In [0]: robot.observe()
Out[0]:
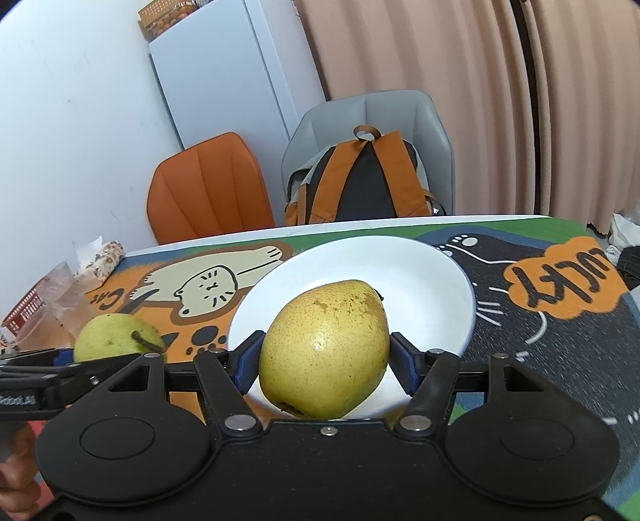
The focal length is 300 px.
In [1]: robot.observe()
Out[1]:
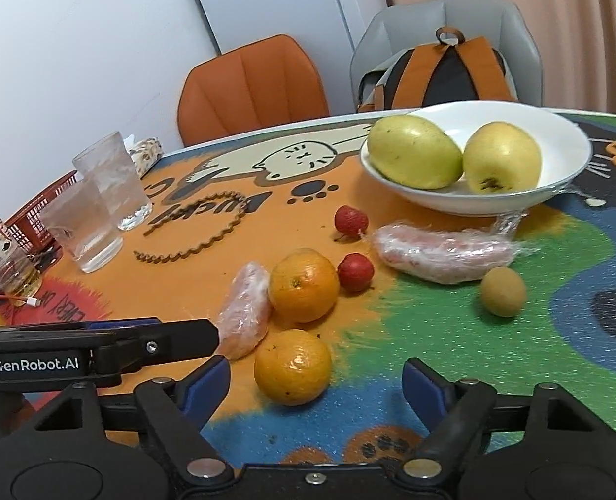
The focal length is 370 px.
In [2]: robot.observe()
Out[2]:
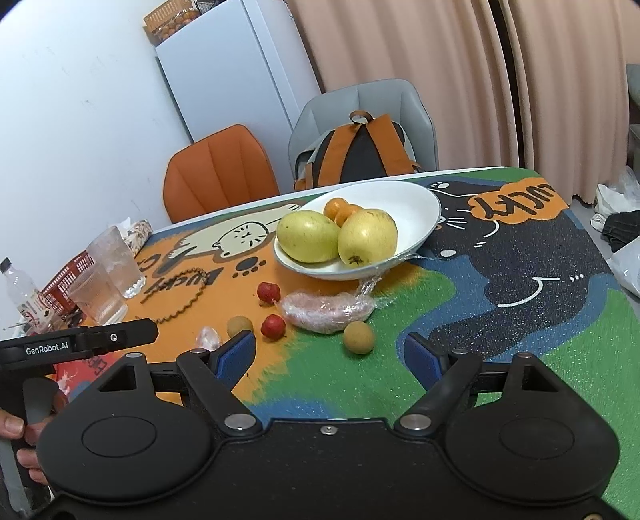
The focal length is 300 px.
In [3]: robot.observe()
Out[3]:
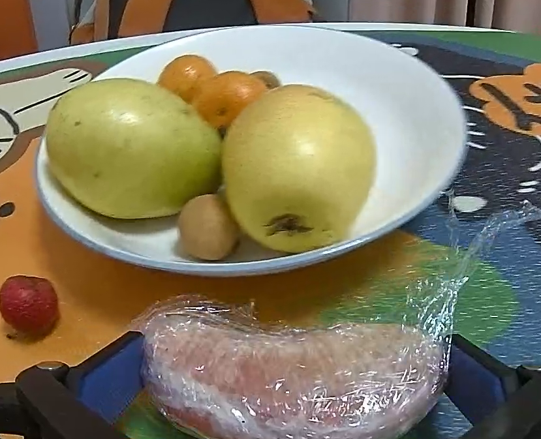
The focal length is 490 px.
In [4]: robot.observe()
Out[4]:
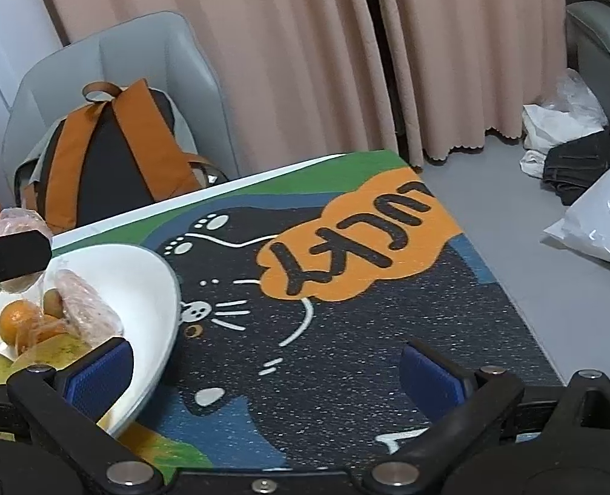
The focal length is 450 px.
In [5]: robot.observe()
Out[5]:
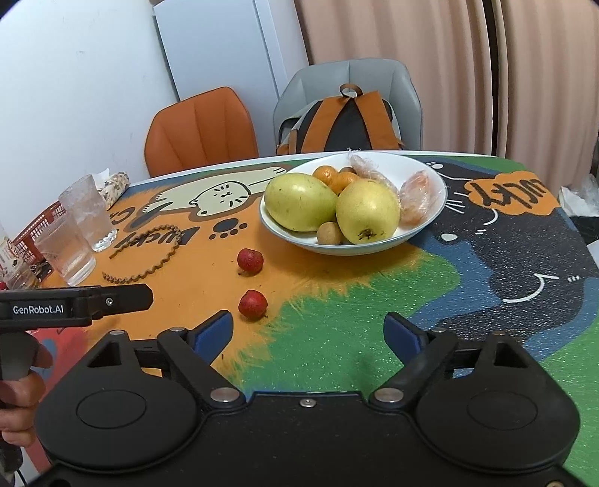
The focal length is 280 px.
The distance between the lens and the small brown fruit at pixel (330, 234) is 26 cm.
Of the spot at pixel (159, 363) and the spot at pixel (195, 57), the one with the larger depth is the spot at pixel (195, 57).
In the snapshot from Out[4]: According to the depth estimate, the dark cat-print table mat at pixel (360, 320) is 27 cm from the camera.
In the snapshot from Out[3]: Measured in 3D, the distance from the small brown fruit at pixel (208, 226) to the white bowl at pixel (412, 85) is 14 cm.
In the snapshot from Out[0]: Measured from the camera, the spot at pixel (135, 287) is 48 cm away.
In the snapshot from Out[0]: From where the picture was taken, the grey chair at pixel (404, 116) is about 66 cm away.
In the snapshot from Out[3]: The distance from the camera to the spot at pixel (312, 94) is 18 cm.
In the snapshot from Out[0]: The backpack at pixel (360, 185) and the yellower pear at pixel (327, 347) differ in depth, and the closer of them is the yellower pear.
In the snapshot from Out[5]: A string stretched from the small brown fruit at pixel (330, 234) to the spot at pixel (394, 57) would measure 137 cm.
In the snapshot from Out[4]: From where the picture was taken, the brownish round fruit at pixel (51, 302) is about 29 cm away.
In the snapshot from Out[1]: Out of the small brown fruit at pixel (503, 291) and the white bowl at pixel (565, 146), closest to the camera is the small brown fruit.
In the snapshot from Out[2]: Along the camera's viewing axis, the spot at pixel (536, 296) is 23 cm out.
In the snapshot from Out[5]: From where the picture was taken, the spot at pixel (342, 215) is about 25 cm away.
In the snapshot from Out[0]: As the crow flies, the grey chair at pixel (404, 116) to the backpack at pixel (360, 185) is 22 cm.
